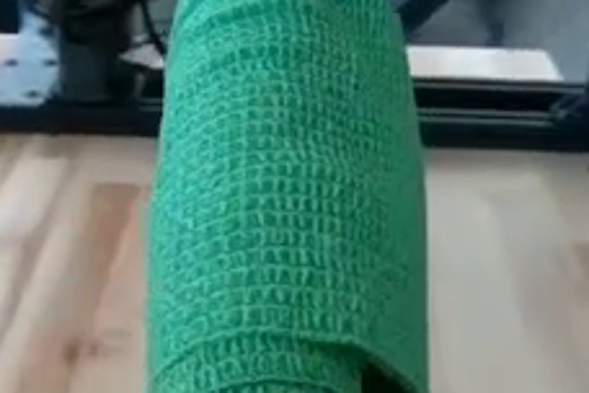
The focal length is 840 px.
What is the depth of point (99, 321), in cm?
44.6
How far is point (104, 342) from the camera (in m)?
0.433
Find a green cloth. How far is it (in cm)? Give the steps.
Pixel: (290, 164)
Endpoints: (153, 201), (422, 201)
Size in the image = 422 − 153 = 269 px
Real size ≈ 3.4 cm
Distance = focal length × real size ÷ size in the image = 840 × 3.4 ÷ 269 = 10.6 cm
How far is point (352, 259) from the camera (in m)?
0.095
